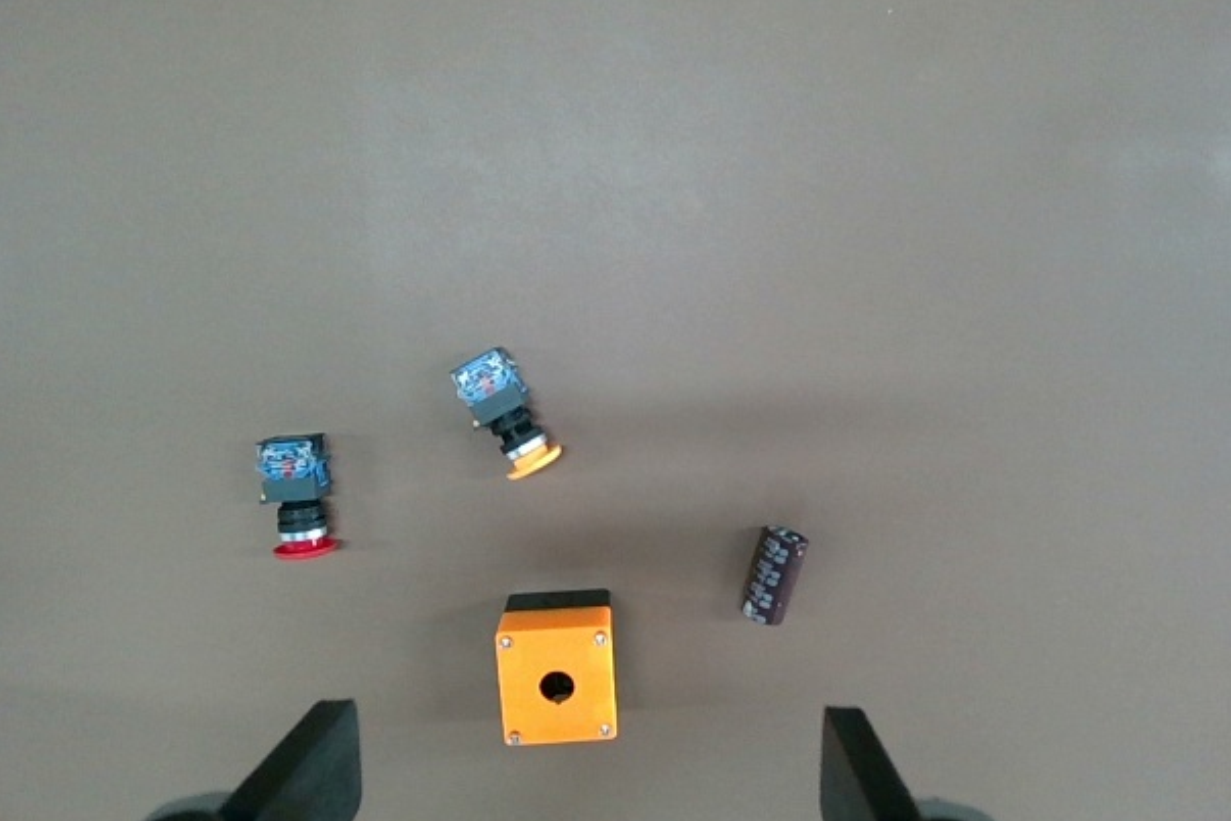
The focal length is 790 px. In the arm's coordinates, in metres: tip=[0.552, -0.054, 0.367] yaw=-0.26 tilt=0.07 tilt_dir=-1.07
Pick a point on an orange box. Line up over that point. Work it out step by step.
Orange box: at (556, 634)
Spot straight below the gripper: (603, 437)
Gap right in the picture ≈ -0.032 m
Gap up in the picture ≈ -0.114 m
Picture right, in the arm's axes = (cos(yaw), sin(yaw)) = (cos(-0.26), sin(-0.26)) = (0.966, -0.257)
Picture up, in the arm's axes = (-sin(yaw), cos(yaw)) = (0.257, 0.966)
Move = gap right × picture right + gap up × picture up = -0.032 × (0.966, -0.257) + (-0.114) × (0.257, 0.966) = (-0.060, -0.102) m
New position = tip + move = (0.552, -0.054) + (-0.060, -0.102) = (0.492, -0.156) m
Distance to move = √((-0.060)² + (-0.102)²) = 0.118 m
Lined up before moving (within 0.02 m)? 0.118 ≥ 0.02, so no
